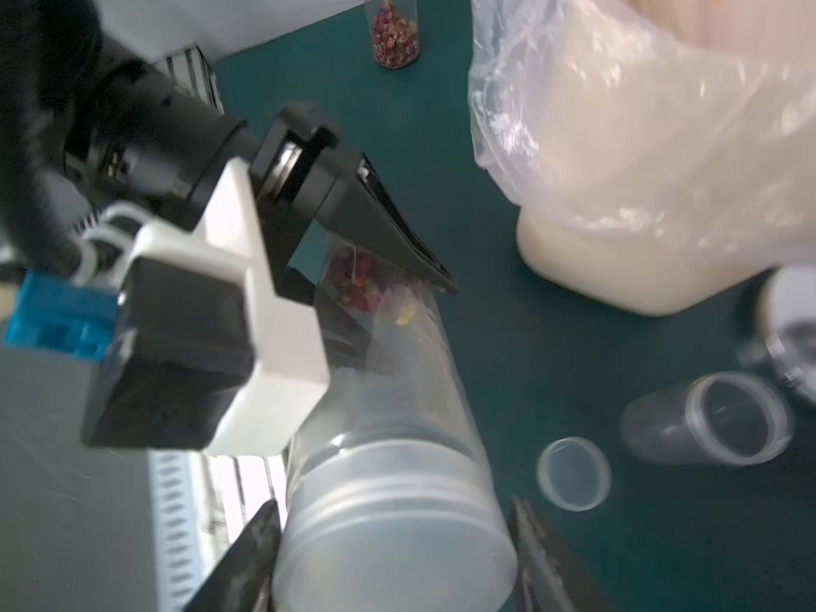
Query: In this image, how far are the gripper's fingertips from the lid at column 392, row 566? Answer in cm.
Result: 1.2 cm, roughly.
